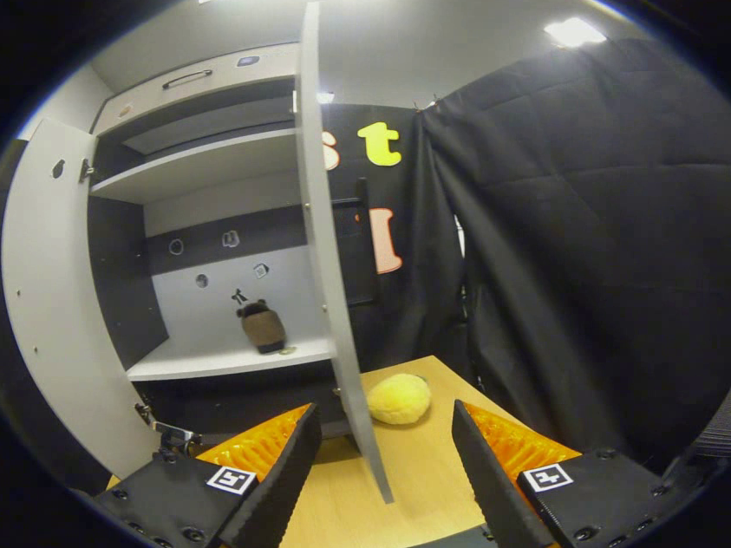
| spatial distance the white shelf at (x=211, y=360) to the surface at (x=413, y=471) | 49.0 centimeters |
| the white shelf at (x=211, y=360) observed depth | 45.7 centimeters |
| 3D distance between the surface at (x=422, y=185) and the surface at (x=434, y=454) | 120.6 centimeters |
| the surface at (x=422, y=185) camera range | 123.2 centimeters |
